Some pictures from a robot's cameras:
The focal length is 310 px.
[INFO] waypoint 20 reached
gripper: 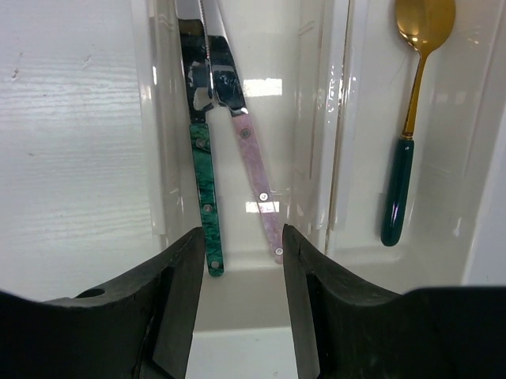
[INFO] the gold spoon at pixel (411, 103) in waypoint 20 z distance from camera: 21.0 centimeters
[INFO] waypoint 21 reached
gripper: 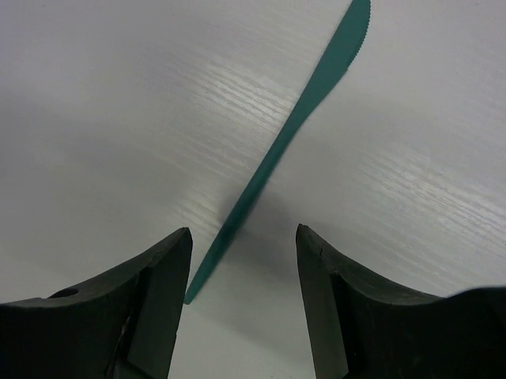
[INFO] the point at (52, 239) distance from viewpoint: 20.2 centimeters
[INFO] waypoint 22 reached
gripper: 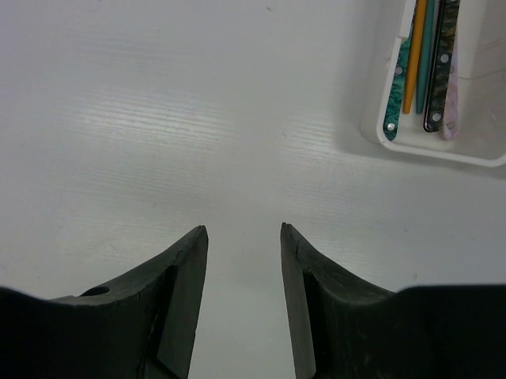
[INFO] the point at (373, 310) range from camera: 4.2 centimeters
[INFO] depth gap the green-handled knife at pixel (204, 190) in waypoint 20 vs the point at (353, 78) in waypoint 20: 6.3 centimeters
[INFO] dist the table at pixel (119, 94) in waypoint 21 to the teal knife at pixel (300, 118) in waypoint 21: 10.4 centimeters
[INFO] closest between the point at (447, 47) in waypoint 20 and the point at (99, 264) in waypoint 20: the point at (447, 47) in waypoint 20
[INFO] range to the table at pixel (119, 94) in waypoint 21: 17.6 centimeters
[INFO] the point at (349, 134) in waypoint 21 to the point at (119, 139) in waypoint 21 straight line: 12.9 centimeters
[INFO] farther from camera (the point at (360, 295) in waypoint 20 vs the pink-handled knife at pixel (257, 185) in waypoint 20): the pink-handled knife at pixel (257, 185) in waypoint 20
